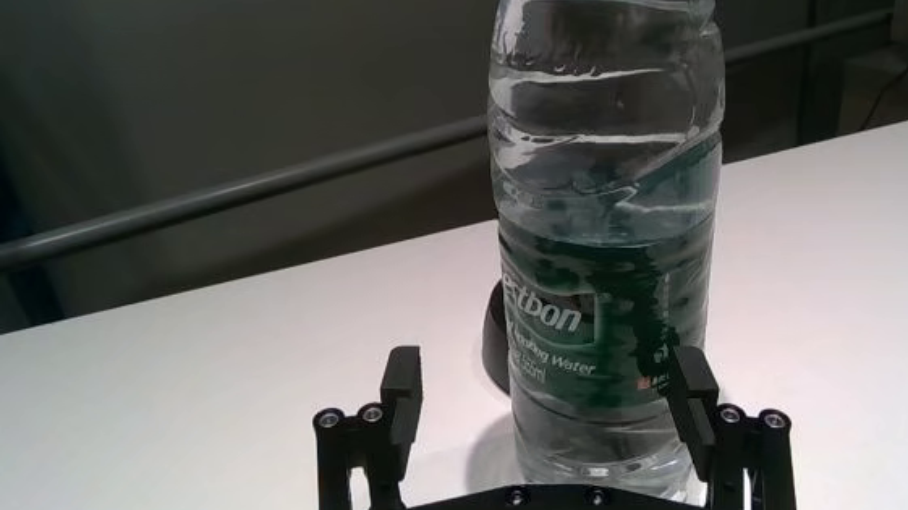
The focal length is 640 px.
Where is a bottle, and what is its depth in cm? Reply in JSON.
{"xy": [606, 68], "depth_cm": 14.3}
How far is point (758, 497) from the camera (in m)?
0.127
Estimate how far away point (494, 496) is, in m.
0.108
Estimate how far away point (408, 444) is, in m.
0.147
